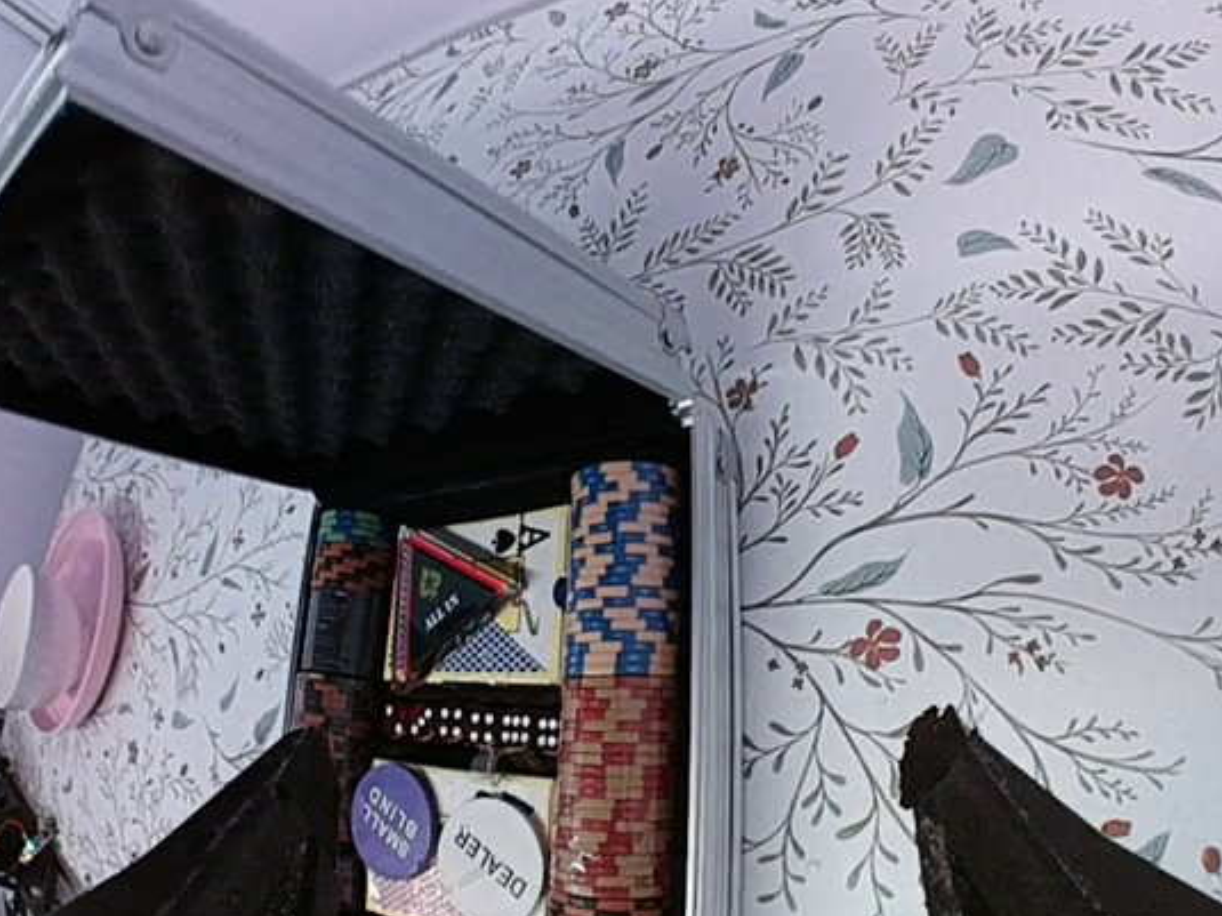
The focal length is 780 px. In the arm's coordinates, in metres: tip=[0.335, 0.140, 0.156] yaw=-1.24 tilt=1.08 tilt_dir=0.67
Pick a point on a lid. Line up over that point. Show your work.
Lid: pixel (193, 259)
Where the gripper would land: (890, 767)
Gap right in the picture ~ -0.106 m
Gap up in the picture ~ 0.116 m
Picture right, in the arm's axes = (cos(yaw), sin(yaw)) = (cos(-1.24), sin(-1.24)) = (0.325, -0.946)
Picture up, in the arm's axes = (-sin(yaw), cos(yaw)) = (0.946, 0.325)
Move = gap right * picture right + gap up * picture up = -0.106 * (0.325, -0.946) + 0.116 * (0.946, 0.325) = (0.075, 0.138) m
Goal = tip + move = (0.335, 0.140) + (0.075, 0.138) = (0.410, 0.278) m
Length of the move = sqrt(0.075**2 + 0.138**2) = 0.157 m
Lined up before moving (within 0.02 m)? 0.157 >= 0.02, so no
